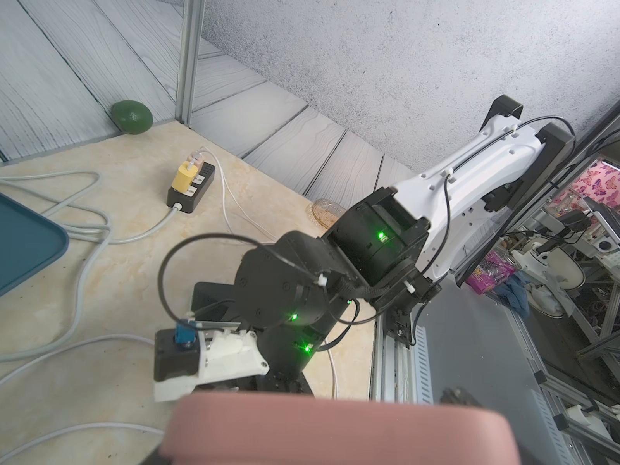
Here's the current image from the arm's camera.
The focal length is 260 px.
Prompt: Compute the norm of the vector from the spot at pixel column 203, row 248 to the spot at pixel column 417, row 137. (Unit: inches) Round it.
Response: about 23in

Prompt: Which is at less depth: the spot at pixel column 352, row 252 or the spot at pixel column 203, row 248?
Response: the spot at pixel column 352, row 252

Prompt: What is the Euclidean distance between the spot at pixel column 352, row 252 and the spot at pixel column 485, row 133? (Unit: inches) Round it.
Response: about 8in

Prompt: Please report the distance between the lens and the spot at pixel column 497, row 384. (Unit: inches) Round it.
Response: about 22in

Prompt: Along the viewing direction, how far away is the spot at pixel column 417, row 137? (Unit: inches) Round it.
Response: about 28in

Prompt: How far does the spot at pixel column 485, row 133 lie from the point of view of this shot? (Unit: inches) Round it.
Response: about 11in

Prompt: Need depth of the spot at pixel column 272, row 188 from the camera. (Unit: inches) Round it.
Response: about 29in

